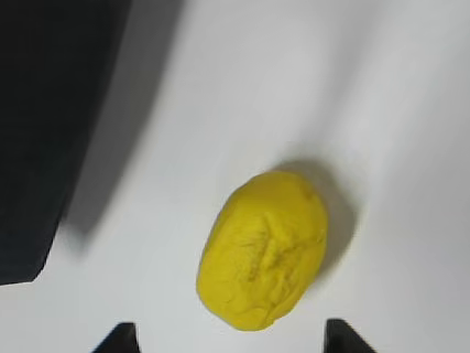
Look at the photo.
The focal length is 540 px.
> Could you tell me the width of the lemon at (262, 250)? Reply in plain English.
To grasp the lemon at (262, 250), the gripper must open about 4.3 cm.
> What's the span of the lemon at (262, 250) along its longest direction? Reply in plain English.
The physical length of the lemon at (262, 250) comes to roughly 6.4 cm.
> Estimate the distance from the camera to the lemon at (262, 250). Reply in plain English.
Seen from the camera, the lemon at (262, 250) lies at a depth of 19.6 cm.
